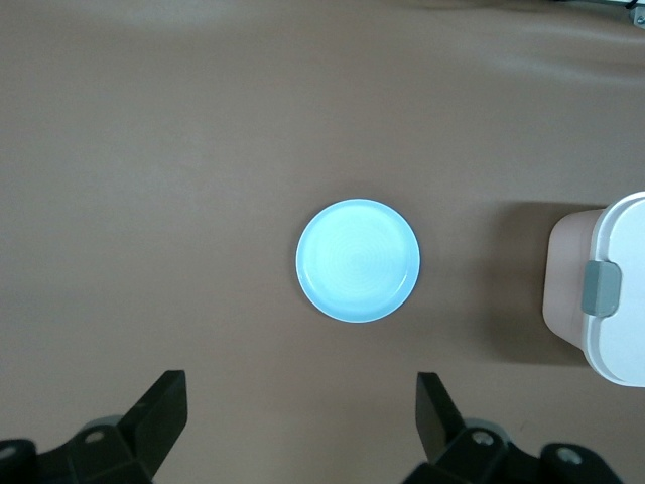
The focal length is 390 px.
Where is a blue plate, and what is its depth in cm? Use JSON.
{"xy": [358, 260], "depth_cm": 60.0}
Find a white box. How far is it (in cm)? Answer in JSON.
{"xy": [620, 303], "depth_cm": 46.1}
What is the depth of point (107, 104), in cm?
57.5
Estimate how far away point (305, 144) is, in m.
0.589
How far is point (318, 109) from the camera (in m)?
0.587
